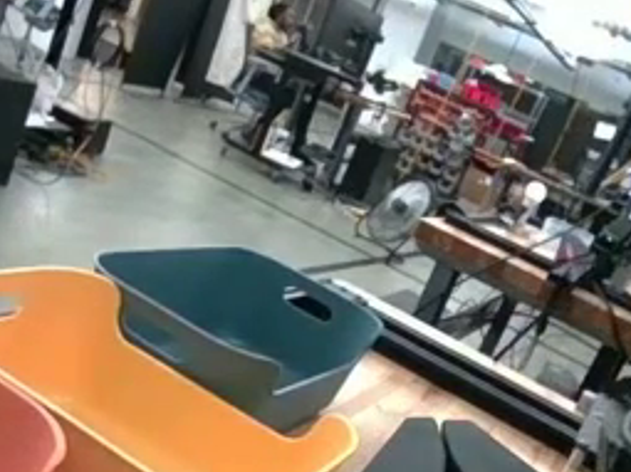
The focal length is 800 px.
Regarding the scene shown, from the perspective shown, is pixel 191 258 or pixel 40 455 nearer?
pixel 40 455

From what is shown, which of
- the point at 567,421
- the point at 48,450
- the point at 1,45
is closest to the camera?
the point at 48,450

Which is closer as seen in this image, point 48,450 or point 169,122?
point 48,450

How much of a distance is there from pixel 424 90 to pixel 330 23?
0.700m

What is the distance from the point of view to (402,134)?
4954 mm

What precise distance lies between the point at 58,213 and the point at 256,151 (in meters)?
1.899

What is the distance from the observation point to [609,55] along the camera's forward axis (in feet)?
15.748

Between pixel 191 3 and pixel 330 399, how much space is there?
4.399 m

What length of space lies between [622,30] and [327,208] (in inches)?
81.01

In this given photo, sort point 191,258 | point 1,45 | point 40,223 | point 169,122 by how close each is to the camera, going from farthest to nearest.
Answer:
1. point 169,122
2. point 1,45
3. point 40,223
4. point 191,258

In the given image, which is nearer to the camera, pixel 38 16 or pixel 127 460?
pixel 127 460

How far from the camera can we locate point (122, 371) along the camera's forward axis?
471 millimetres

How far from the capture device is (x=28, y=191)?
12.371 feet

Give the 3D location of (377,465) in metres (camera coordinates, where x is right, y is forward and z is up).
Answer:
(0.007, 0.086, -0.025)

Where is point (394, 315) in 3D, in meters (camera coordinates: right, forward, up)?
(0.091, 0.906, -0.091)

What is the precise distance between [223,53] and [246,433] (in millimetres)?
4485

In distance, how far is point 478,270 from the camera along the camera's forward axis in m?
1.885

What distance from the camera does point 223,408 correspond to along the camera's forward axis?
0.444 m

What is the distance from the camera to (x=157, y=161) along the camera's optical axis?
5.039m

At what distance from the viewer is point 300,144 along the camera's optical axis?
5156mm

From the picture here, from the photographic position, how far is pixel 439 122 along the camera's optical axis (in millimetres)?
4808

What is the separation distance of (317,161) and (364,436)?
179.79 inches

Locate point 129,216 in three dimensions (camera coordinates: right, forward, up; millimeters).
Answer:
(-884, 3974, 85)
